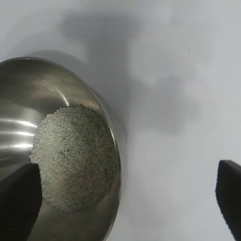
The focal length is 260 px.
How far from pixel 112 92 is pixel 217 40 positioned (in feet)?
0.40

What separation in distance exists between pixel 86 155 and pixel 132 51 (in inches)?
4.91

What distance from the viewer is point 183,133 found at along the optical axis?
0.865ft

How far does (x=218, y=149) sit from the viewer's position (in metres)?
0.25

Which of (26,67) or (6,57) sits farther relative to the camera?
(6,57)

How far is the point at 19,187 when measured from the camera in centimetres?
10.1

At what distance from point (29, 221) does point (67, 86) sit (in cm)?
17.2

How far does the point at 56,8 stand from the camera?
0.32 metres

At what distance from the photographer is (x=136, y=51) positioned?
0.928ft

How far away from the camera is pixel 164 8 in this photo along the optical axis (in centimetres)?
27.4

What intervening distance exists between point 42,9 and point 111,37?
104mm

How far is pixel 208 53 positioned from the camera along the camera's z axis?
25.9cm

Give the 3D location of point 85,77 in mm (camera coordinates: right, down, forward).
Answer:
(-41, -50, 301)

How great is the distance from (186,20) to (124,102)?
0.11m

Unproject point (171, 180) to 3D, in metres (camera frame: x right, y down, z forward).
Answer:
(0.052, 0.062, 0.266)

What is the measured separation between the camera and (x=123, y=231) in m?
0.28

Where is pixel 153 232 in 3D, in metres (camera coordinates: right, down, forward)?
(0.034, 0.115, 0.269)

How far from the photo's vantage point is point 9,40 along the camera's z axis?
0.34 metres

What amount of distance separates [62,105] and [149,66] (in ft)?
0.35
